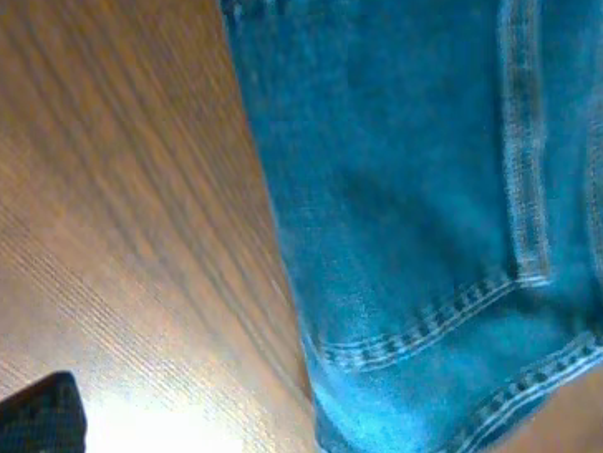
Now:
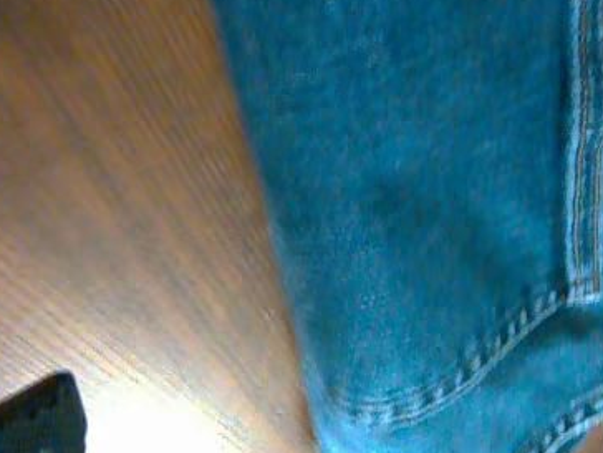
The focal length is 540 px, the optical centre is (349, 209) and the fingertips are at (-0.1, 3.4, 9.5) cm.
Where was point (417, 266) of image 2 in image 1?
[376, 237]
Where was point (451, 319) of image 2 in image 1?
[408, 284]
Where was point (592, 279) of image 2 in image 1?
[539, 264]
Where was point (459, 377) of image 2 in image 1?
[417, 333]
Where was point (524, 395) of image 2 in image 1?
[479, 357]
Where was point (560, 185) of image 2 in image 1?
[502, 184]
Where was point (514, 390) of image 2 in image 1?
[470, 352]
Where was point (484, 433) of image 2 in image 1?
[442, 385]
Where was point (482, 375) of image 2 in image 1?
[441, 336]
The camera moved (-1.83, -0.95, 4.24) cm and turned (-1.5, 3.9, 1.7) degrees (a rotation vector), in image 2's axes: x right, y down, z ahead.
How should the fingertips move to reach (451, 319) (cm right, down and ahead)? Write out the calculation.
In image 1: (408, 284)
Lens distortion: small
Corrected for the turn = (408, 284) rotated by (1.5, -3.9, -1.7) degrees = (373, 268)
Shift in x = 373 − 451 = -78 px
Pixels from centre = 373 − 349 = 24 px
Depth = (focal length × move right − pixels from centre × move ahead) / shift = (540 × (-1.83) − 24 × 4.24) / (-78) = (-988.2 − 101.76) / (-78) = -1089.96 / (-78) = 14.0 cm
Right of the camera = (x − centre x) × depth / focal length = (451 − 349) × 14.0 / 540 = 2.6 cm
Down from the camera = (y − centre y) × depth / focal length = (319 − 209) × 14.0 / 540 = 2.9 cm
Offset = (right, down, depth) − fingertips = (2.6, 2.9, 14.0) − (-0.1, 3.4, 9.5) = (2.7, -0.5, 4.5) cm
Would the fingertips close on that exact spot? no
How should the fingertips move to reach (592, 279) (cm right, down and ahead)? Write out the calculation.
In image 1: (539, 264)
Lens distortion: small
Corrected for the turn = (539, 264) rotated by (1.5, -3.9, -1.7) degrees = (500, 244)
Shift in x = 500 − 592 = -92 px
Pixels from centre = 500 − 349 = 151 px
Depth = (focal length × move right − pixels from centre × move ahead) / shift = (540 × (-1.83) − 151 × 4.24) / (-92) = (-988.2 − 640.24) / (-92) = -1628.44 / (-92) = 17.7 cm
Right of the camera = (x − centre x) × depth / focal length = (592 − 349) × 17.7 / 540 = 8.0 cm
Down from the camera = (y − centre y) × depth / focal length = (279 − 209) × 17.7 / 540 = 2.3 cm
Offset = (right, down, depth) − fingertips = (8.0, 2.3, 17.7) − (-0.1, 3.4, 9.5) = (8.1, -1.1, 8.2) cm
Would the fingertips close on that exact spot? no
